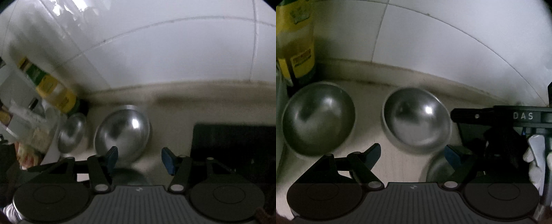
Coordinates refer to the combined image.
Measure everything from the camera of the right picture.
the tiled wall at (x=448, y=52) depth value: 9 inches.
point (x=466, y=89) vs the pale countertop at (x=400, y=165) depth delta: 5 inches.
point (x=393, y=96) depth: 8 inches.
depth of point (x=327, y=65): 8 inches.
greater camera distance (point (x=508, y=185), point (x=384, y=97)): Point (x=384, y=97).
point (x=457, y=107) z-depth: 12 inches.
